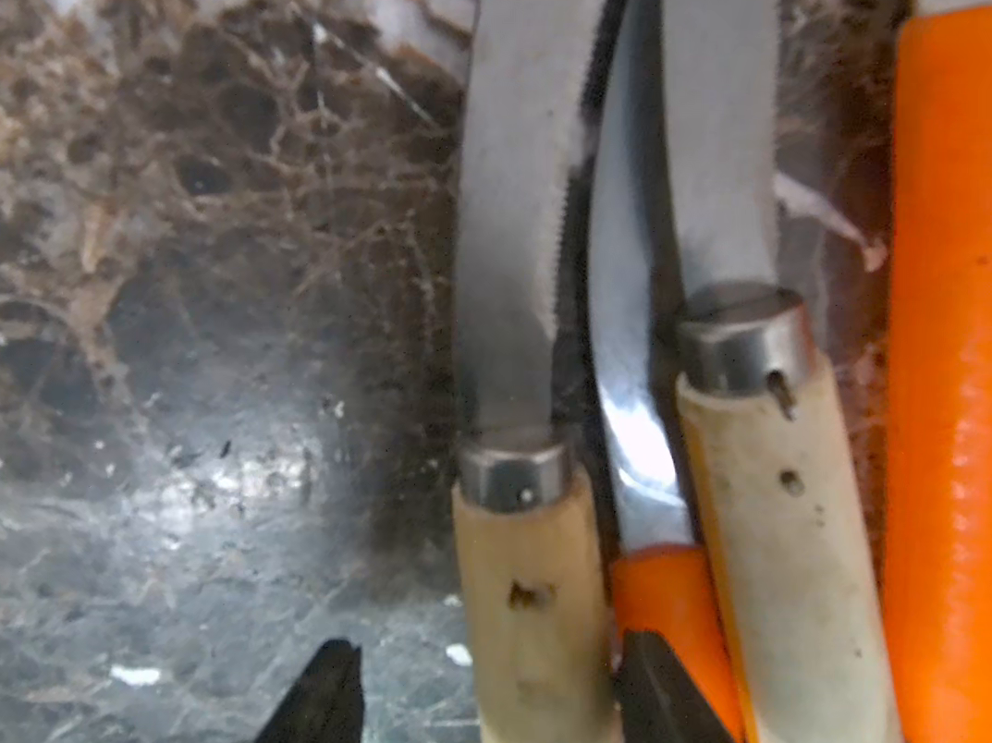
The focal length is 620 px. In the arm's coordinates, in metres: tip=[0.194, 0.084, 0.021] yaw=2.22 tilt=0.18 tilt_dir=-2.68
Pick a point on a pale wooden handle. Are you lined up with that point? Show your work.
Pale wooden handle: at (528, 559)
Spot straight below the gripper: (496, 670)
Gap right in the picture ≈ 0.005 m
Gap up in the picture ≈ 0.023 m
Picture right, in the arm's axes = (cos(yaw), sin(yaw)) = (cos(2.22), sin(2.22)) = (-0.605, 0.797)
Picture up, in the arm's axes = (-sin(yaw), cos(yaw)) = (-0.797, -0.605)
Move = gap right * picture right + gap up * picture up = 0.005 * (-0.605, 0.797) + 0.023 * (-0.797, -0.605) = (-0.021, -0.010) m
New position = tip + move = (0.194, 0.084) + (-0.021, -0.010) = (0.173, 0.074) m
Distance to move = sqrt((-0.021)^2 + (-0.010)^2) = 0.023 m
Lined up (within 0.02 m)? 0.023 >= 0.02, so no
